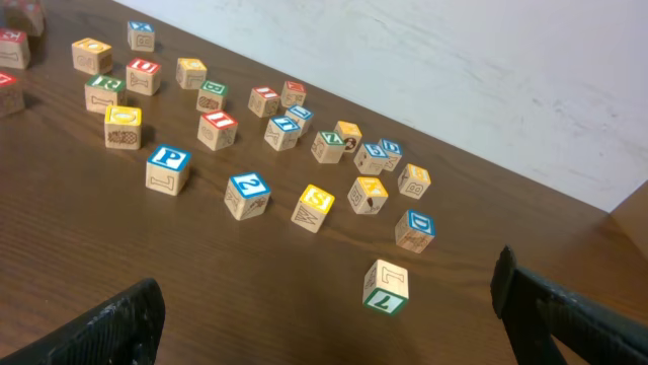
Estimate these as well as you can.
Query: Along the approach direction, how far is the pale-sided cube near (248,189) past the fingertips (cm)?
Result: 19.6
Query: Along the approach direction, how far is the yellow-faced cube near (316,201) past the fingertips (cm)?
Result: 21.0
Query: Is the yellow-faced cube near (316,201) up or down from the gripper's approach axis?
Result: down
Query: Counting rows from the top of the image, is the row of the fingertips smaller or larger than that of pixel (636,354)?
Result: smaller
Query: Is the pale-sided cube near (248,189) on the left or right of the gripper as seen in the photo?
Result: left
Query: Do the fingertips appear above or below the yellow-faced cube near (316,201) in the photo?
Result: below
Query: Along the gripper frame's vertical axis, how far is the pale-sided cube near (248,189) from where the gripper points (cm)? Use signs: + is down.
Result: 5.9
